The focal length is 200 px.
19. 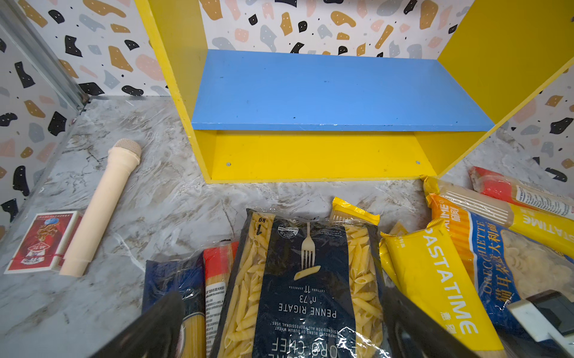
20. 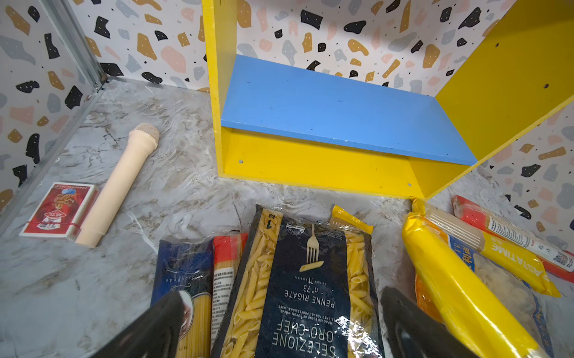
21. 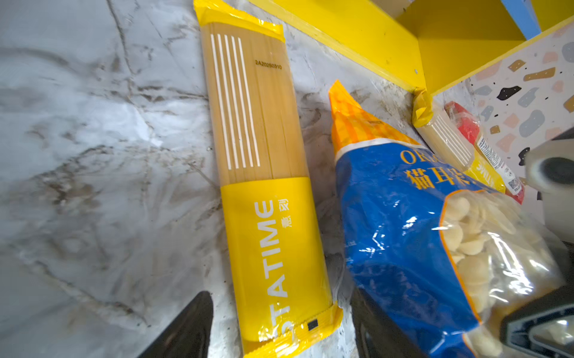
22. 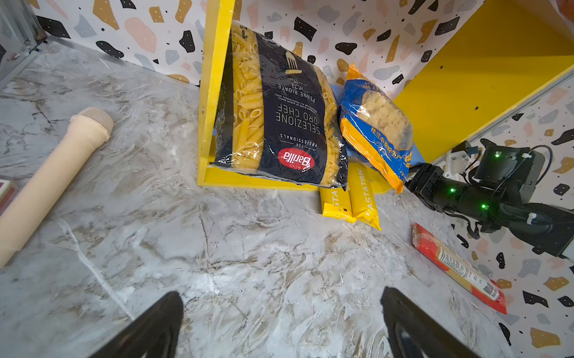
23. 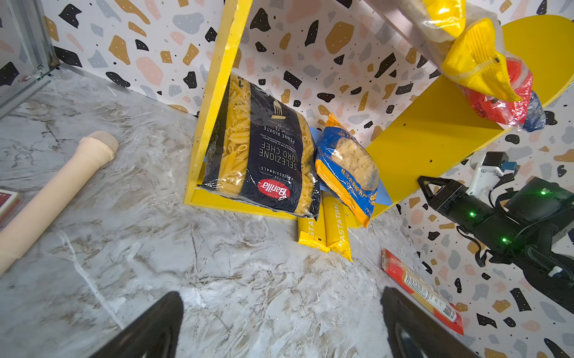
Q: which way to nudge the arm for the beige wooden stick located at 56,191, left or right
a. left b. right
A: a.
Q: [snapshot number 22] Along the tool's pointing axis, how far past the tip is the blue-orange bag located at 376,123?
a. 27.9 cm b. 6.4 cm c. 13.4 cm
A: a.
